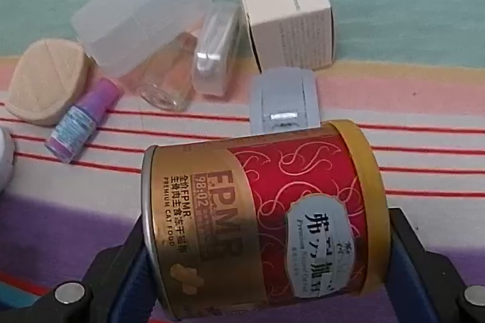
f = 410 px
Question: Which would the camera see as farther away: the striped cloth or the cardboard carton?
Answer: The striped cloth.

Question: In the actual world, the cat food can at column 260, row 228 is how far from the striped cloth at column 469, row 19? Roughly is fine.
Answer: 9 inches.

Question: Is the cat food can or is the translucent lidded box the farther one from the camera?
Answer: The translucent lidded box.

